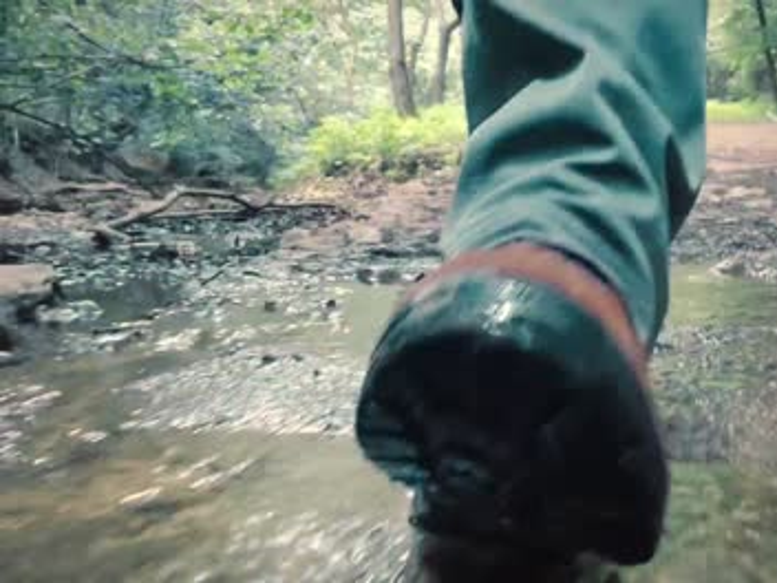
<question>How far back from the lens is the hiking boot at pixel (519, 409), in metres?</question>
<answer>About 0.518 metres.</answer>
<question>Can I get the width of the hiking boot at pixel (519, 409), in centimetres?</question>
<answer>About 10.1 centimetres.</answer>
